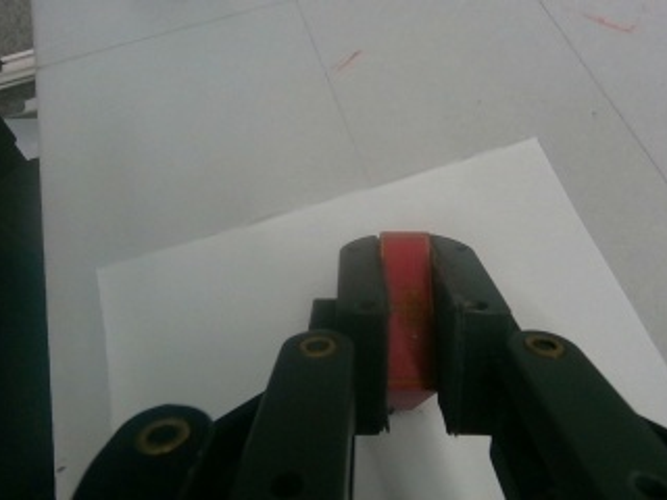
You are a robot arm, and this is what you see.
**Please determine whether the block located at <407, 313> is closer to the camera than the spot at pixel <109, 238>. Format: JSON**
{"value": true}

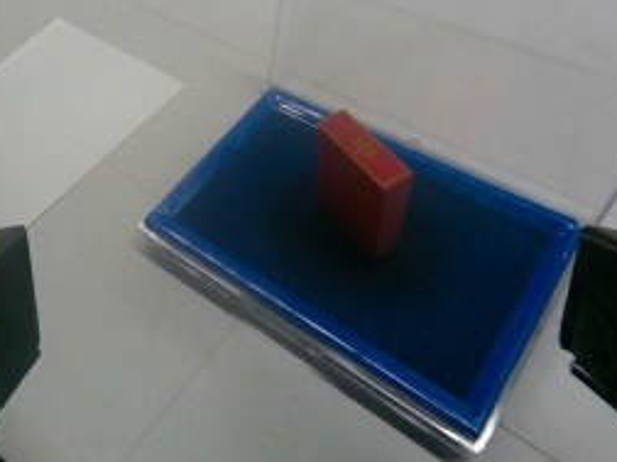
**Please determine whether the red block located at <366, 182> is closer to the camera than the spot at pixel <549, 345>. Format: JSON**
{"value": true}

